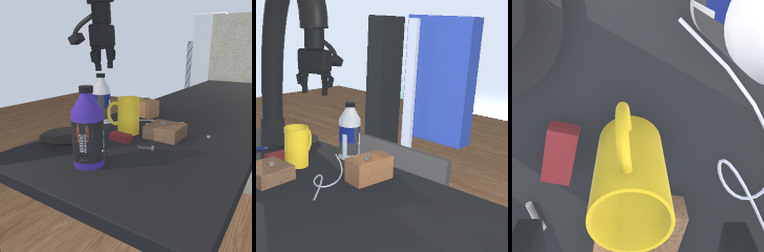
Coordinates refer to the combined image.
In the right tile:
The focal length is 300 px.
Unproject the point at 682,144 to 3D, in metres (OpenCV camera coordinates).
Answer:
(0.048, 0.019, 0.315)

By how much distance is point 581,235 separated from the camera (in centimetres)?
37.5

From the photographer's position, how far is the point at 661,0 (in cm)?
24.7

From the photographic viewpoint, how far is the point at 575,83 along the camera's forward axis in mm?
279

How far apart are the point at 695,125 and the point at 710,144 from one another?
1.18 inches

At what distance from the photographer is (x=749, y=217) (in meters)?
0.37

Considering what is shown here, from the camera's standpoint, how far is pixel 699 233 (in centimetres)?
38.0

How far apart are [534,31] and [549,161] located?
0.408 ft

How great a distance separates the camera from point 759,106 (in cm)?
29.6

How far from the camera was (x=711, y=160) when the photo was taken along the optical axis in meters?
0.33

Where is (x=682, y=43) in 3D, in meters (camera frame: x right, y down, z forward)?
(0.040, -0.073, 0.264)

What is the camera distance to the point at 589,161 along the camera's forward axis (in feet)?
1.06

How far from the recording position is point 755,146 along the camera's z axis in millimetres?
318

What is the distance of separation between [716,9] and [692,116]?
0.454 feet

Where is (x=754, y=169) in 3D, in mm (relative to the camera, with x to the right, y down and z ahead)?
(131, 49, 333)
